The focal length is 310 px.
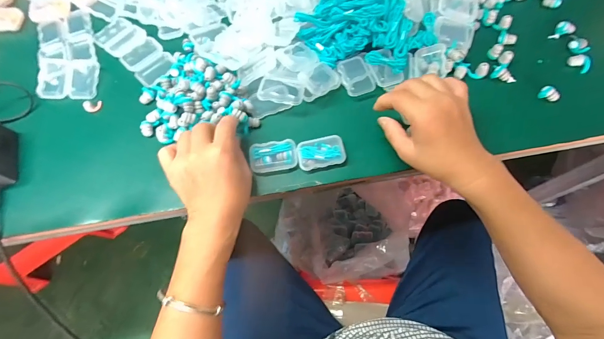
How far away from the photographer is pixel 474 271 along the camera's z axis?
50.6 centimetres

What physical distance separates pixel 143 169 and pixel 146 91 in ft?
0.35

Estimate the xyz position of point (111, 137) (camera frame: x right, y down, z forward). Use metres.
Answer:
(-0.248, -0.042, 0.408)

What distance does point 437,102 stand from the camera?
0.955 feet

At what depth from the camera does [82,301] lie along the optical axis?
1.04 meters

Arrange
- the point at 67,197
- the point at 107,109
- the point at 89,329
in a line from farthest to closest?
the point at 89,329 → the point at 107,109 → the point at 67,197

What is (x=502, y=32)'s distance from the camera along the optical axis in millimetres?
423

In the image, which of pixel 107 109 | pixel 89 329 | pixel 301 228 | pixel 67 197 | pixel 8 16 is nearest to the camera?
pixel 67 197

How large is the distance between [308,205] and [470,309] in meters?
0.48

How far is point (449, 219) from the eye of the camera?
1.882ft

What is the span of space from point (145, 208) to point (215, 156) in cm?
13.2

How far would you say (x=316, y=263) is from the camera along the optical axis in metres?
0.59

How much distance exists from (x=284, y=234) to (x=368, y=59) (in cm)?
60.0

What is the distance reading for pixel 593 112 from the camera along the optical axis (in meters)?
0.62

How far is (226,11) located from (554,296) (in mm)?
507

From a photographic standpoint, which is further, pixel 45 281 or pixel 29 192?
pixel 45 281

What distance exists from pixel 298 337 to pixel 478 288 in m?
0.30

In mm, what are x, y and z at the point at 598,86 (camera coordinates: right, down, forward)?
(602, -168, 603)

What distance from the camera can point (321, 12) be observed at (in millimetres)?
410

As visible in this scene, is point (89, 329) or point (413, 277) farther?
point (89, 329)

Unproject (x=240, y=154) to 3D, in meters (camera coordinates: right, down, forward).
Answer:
(-0.069, -0.017, 0.346)

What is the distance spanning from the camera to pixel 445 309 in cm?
46.0

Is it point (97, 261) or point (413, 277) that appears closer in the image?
point (413, 277)
